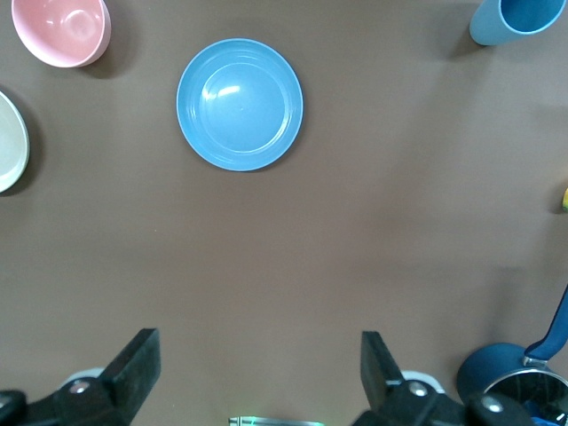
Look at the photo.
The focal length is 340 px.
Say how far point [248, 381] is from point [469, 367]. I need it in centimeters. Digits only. 40.9
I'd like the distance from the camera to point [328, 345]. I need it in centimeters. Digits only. 64.2
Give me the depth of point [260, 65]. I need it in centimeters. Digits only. 53.4
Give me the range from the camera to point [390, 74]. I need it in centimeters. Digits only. 53.4
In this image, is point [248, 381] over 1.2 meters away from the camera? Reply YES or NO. NO
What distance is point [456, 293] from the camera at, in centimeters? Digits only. 60.7
